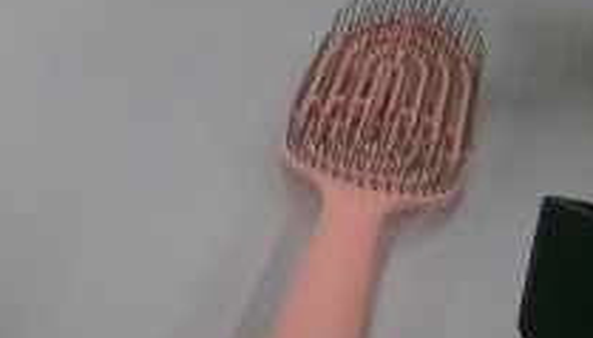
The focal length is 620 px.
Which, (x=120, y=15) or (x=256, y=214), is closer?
(x=256, y=214)

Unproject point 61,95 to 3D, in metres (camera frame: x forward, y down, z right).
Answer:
(0.271, -0.034, -0.108)

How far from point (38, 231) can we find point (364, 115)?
0.440ft

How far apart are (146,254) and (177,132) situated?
6.6 cm

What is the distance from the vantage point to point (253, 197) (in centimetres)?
24.0

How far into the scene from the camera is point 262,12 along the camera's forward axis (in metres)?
0.331

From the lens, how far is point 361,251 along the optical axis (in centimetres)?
20.3

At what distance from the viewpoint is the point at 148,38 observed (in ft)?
1.008

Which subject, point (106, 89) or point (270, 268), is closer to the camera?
point (270, 268)

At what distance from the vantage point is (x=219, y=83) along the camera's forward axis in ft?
0.942

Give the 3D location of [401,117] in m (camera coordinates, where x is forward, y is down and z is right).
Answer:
(0.256, -0.020, 0.040)

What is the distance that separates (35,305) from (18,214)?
0.141 ft

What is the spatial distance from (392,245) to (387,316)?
0.101ft

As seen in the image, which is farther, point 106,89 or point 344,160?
point 106,89

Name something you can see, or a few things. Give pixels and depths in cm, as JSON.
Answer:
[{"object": "pink hairbrush", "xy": [378, 200], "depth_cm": 22.1}]

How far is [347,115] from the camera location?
0.826 ft

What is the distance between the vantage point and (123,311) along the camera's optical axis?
19.7 centimetres

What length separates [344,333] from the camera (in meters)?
0.179
